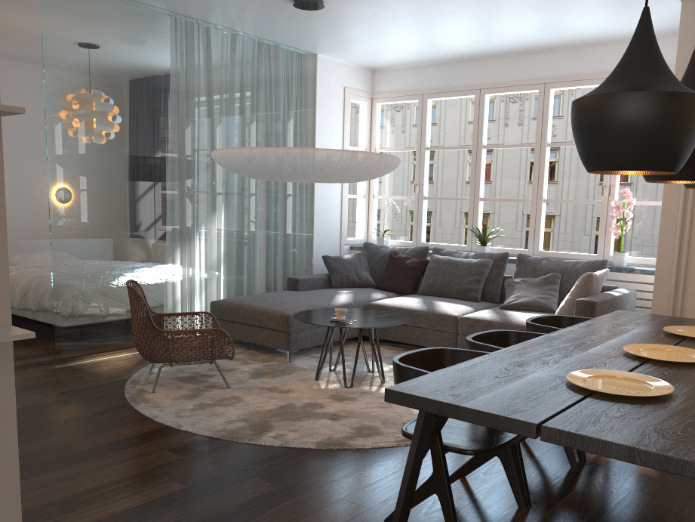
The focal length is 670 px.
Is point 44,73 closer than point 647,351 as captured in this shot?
No

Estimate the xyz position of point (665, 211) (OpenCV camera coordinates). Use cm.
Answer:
(236, -37, 494)

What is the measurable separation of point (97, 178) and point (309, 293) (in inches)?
82.7

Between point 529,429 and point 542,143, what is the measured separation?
16.7ft

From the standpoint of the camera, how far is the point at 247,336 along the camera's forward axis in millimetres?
5609

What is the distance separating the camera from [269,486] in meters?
2.98

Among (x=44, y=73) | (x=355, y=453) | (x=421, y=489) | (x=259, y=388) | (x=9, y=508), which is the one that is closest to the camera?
(x=9, y=508)

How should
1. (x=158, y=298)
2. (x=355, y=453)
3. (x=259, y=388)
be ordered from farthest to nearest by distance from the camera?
1. (x=158, y=298)
2. (x=259, y=388)
3. (x=355, y=453)

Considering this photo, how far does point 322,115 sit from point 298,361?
115 inches

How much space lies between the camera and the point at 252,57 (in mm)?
6336

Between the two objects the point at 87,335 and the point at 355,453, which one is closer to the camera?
the point at 355,453

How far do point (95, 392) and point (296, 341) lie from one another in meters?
1.60

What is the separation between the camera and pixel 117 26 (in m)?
5.27

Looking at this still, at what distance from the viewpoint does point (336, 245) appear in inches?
294

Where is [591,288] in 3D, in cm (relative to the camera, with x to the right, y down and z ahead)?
(184, 21, 499)

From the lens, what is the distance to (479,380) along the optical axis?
2.34m

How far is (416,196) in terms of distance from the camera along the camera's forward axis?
7.44 m

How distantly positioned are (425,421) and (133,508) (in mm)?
1348

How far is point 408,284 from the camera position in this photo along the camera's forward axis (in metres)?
6.48

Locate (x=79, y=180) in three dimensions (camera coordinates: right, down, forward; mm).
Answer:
(-2006, -600, 5095)

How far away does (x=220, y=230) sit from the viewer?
20.3ft

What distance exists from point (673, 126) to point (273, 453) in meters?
2.38

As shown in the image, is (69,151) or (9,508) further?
(69,151)
